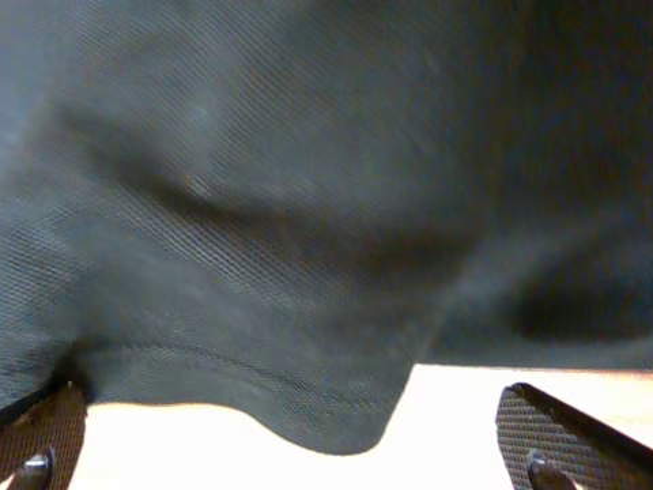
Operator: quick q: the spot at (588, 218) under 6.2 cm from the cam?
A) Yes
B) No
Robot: B
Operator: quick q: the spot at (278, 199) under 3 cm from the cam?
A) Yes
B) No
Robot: B
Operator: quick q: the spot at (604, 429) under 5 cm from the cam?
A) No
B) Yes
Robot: A
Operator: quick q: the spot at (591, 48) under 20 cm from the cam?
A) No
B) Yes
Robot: B
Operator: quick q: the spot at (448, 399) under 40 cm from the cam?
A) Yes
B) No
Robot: A
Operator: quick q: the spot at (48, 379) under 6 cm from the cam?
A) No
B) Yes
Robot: A
